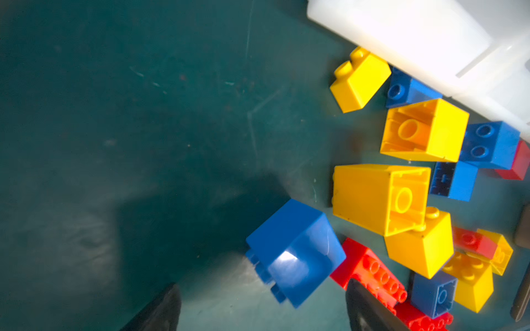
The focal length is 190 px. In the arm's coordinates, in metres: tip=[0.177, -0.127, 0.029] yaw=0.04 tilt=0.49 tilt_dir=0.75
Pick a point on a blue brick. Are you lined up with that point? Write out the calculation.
Blue brick: pixel (295, 251)
Where the gripper would land: (254, 273)
Error right in the image ≈ 0.016 m
Error up in the image ≈ 0.017 m
Image right, in the arm's axes = (cos(yaw), sin(yaw)) = (cos(0.04), sin(0.04)) = (0.999, 0.040)
Image up, in the arm's axes = (-sin(yaw), cos(yaw)) = (-0.040, 0.999)
Move = error right × image right + error up × image up = 0.016 × (0.999, 0.040) + 0.017 × (-0.040, 0.999) = (0.015, 0.018) m
Goal = tip + move = (0.177, -0.127) + (0.015, 0.018) = (0.192, -0.109) m
Length of the move = √(0.015² + 0.018²) = 0.023 m
Lined up (within 0.02 m)? 0.023 ≥ 0.02, so no
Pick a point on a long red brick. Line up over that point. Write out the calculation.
Long red brick: pixel (370, 267)
Where the gripper would land: (254, 273)
Error right in the image ≈ 0.080 m
Error up in the image ≈ -0.011 m, ignoring height (the point only appears above the landing spot because of the viewpoint)
Image right, in the arm's axes = (cos(yaw), sin(yaw)) = (cos(0.04), sin(0.04)) = (0.999, 0.040)
Image up, in the arm's axes = (-sin(yaw), cos(yaw)) = (-0.040, 0.999)
Move = error right × image right + error up × image up = 0.080 × (0.999, 0.040) + (-0.011) × (-0.040, 0.999) = (0.080, -0.008) m
Goal = tip + move = (0.177, -0.127) + (0.080, -0.008) = (0.257, -0.135) m
Length of the move = √(0.080² + (-0.008)²) = 0.080 m
Lined up already (within 0.02 m)? 0.080 ≥ 0.02, so no
